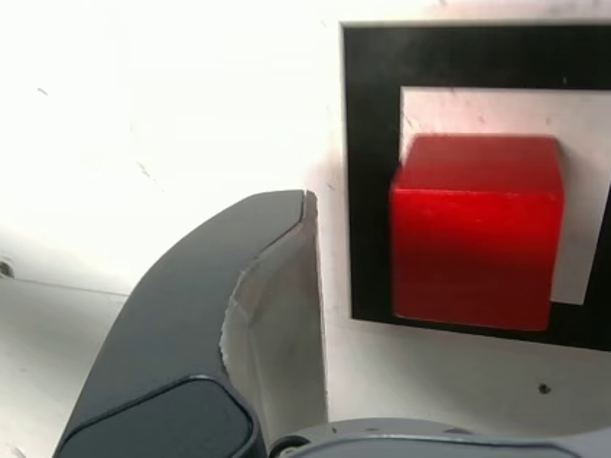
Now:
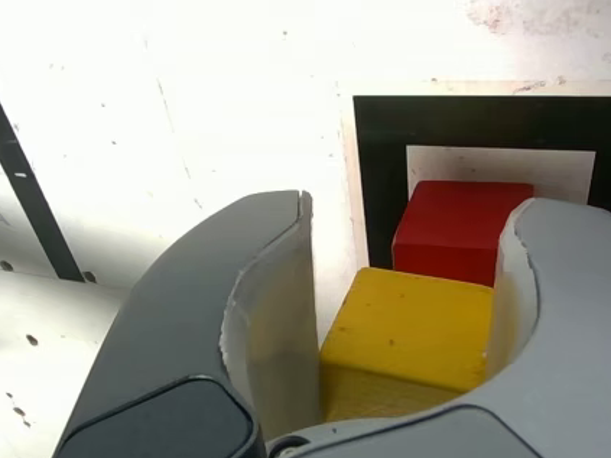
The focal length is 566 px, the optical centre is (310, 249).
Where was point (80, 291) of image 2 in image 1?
out of view
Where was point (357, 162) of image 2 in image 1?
[342, 111]
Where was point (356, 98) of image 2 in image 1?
[345, 28]
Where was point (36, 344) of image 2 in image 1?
out of view
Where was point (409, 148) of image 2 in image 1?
[405, 91]
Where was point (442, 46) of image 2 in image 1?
out of view
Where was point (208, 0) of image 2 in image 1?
out of view
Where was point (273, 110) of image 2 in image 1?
[243, 44]
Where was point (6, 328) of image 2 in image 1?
out of view
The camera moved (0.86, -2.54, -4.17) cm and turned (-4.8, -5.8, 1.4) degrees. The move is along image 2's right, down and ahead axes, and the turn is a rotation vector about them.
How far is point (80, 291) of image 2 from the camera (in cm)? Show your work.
In image 1: out of view, so can't triangulate
Depth by eye: about 32.5 cm
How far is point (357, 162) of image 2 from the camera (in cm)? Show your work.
In image 1: (342, 111)
Lens distortion: small
Corrected for the turn = (342, 111) rotated by (4.8, 5.8, -1.4) degrees = (397, 56)
Disparity in y = 56 - 162 = -106 px
Pixels from centre = 56 - 249 = -193 px
Depth = (focal length * move down - pixels from centre * move ahead) / disparity = (566 * (-2.54) - (-193) * (-4.17)) / (-106) = (-1437.64 - 804.81) / (-106) = -2242.45 / (-106) = 21.2 cm
